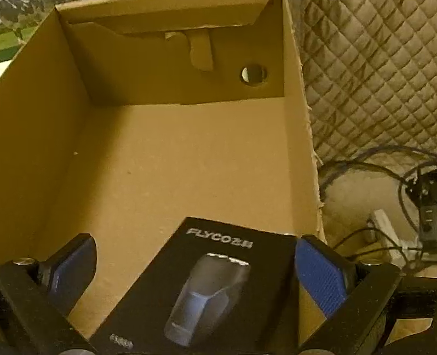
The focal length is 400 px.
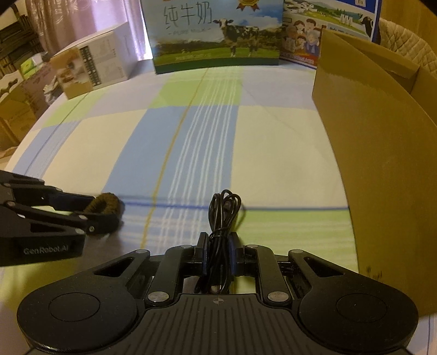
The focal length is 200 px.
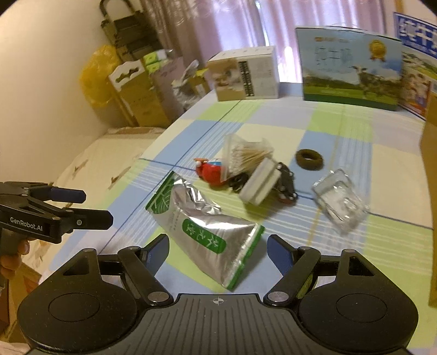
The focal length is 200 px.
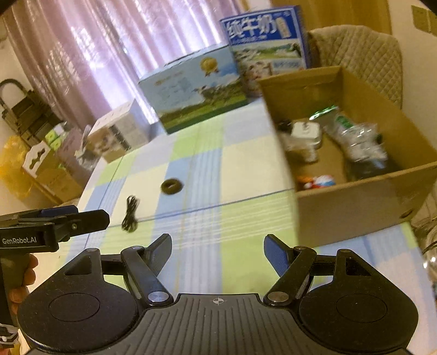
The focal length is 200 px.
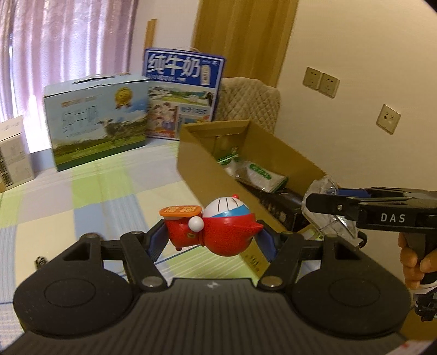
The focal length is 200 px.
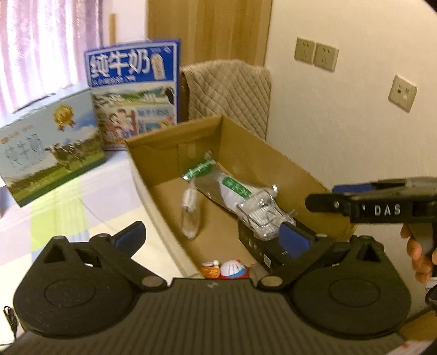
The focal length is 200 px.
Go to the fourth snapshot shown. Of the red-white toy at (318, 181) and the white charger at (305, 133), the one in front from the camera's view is the red-white toy.
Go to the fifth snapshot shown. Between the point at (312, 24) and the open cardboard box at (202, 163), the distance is 84.1 cm.
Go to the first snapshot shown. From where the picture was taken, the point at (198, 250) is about 24.8 cm away.
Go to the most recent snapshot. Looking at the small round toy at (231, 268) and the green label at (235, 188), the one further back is the green label.
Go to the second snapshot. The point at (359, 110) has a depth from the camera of 14.8 cm.
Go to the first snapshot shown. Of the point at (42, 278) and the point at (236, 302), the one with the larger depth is the point at (236, 302).
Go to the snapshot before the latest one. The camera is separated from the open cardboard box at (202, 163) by 38.9 cm.
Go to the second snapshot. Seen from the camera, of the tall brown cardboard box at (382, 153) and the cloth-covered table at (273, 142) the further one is the cloth-covered table.
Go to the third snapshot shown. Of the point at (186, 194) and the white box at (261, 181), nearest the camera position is the white box at (261, 181).
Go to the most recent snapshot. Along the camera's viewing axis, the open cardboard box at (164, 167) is 40.9 cm out.
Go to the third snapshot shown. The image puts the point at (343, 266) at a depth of 6.8 cm.
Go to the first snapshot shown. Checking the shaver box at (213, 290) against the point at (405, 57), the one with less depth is the shaver box at (213, 290).
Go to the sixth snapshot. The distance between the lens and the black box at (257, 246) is 28.1 cm.
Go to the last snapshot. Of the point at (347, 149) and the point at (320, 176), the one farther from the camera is the point at (320, 176).
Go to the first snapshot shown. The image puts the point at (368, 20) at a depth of 52.1 cm.
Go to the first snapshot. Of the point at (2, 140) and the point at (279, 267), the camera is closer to the point at (279, 267).
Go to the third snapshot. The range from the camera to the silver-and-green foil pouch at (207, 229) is 23.8 cm.
